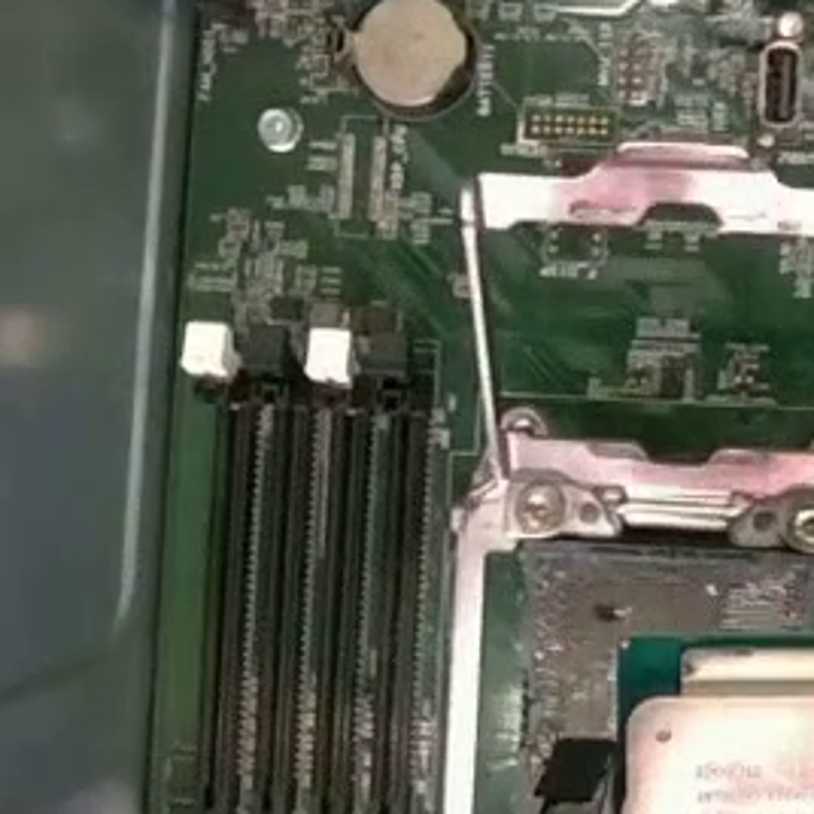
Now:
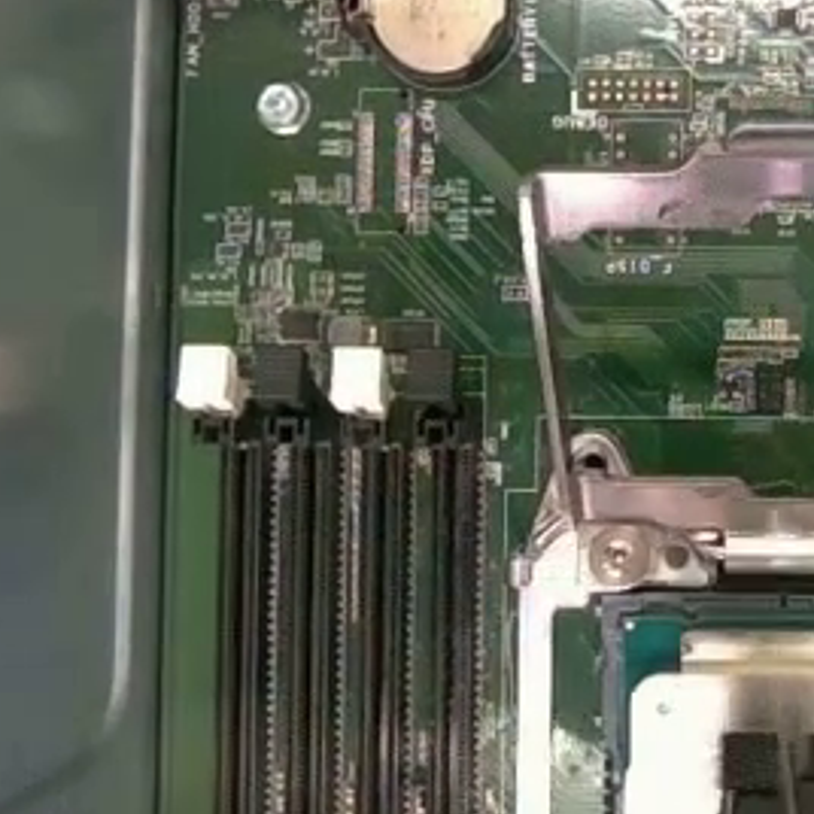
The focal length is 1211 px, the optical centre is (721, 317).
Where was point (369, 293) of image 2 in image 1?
[344, 285]
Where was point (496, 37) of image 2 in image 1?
[457, 77]
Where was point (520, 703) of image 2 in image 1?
[455, 629]
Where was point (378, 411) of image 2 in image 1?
[345, 381]
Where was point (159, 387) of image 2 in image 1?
[168, 355]
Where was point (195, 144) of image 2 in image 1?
[206, 155]
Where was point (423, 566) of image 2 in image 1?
[379, 512]
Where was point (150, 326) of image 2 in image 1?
[162, 305]
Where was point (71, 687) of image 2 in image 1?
[87, 596]
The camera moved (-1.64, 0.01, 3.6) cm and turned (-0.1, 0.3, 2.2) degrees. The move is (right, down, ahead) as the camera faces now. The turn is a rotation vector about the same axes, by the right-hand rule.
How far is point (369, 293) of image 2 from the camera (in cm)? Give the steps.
Match in image 1: (344, 285)
Lens distortion: small
Without the rotation = (344, 285) rotated by (0.1, -0.3, -2.2) degrees = (336, 297)
Disparity in x = 336 - 369 = -33 px
Pixels from centre = 336 - 721 = -385 px
Depth = (focal length * move right - pixels from centre * move ahead) / disparity = (1211 * (-1.64) - (-385) * 3.6) / (-33) = (-1986.04 - (-1386)) / (-33) = -600.04 / (-33) = 18.2 cm
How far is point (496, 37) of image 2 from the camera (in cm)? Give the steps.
Match in image 1: (457, 77)
Lens distortion: small
Without the rotation = (457, 77) rotated by (0.1, -0.3, -2.2) degrees = (441, 85)
Disparity in x = 441 - 496 = -55 px
Pixels from centre = 441 - 721 = -280 px
Depth = (focal length * move right - pixels from centre * move ahead) / disparity = (1211 * (-1.64) - (-280) * 3.6) / (-55) = (-1986.04 - (-1008)) / (-55) = -978.04 / (-55) = 17.8 cm
